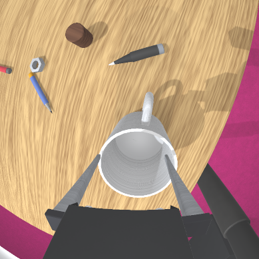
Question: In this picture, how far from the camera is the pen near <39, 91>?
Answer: 25.8 cm

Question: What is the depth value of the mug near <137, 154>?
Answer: 28.0 cm

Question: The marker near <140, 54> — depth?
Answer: 22.0 cm

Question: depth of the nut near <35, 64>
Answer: 24.9 cm

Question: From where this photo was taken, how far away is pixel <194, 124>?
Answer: 25.9 cm

